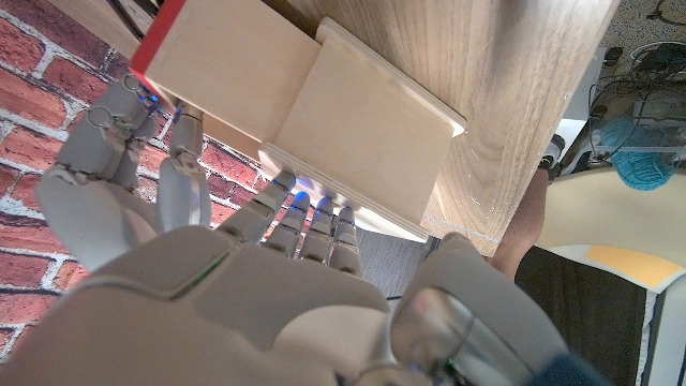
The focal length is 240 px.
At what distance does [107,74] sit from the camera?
1.610 ft

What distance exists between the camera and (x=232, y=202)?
0.800m

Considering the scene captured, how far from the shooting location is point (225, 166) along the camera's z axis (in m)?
0.746

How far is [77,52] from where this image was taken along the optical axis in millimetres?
454

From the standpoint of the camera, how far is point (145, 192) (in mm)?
587

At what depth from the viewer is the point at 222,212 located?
0.779 metres

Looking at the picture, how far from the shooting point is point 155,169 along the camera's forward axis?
59.2cm

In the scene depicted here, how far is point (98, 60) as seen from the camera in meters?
0.476
